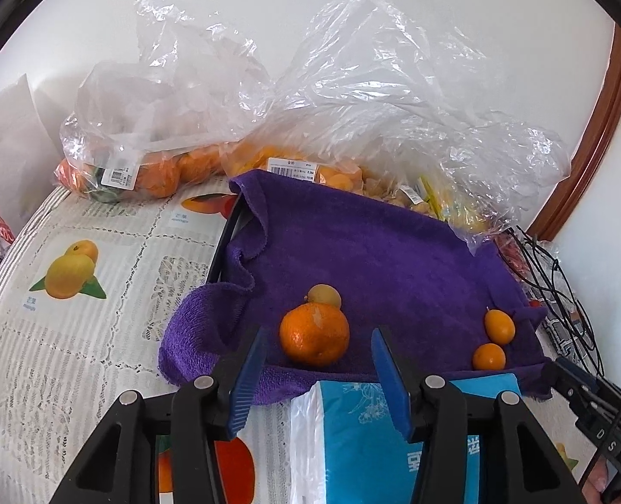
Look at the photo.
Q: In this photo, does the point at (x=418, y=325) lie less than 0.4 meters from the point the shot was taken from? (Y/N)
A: Y
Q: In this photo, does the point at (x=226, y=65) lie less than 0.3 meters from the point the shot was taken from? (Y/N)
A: Y
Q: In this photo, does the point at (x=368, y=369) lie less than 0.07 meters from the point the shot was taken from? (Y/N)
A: N
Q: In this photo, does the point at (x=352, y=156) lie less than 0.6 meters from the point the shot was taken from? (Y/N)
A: Y
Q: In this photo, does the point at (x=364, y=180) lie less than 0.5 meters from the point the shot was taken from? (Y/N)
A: Y
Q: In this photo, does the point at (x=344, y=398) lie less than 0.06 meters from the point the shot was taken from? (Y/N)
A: N
